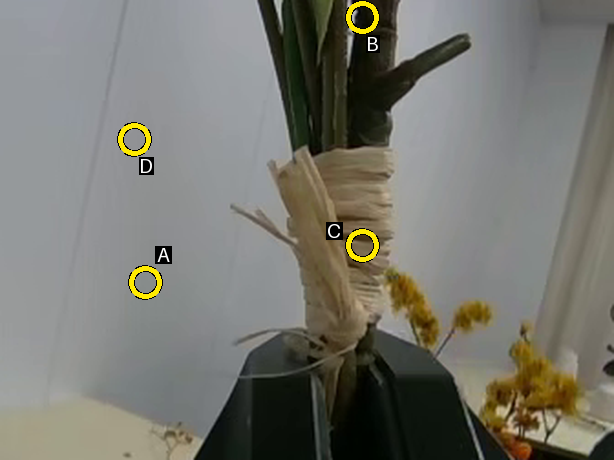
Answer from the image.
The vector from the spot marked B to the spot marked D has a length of 75.0 centimetres.
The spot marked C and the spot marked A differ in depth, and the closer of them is the spot marked C.
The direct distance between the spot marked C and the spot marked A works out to 80.1 centimetres.
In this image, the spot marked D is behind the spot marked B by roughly 72.0 centimetres.
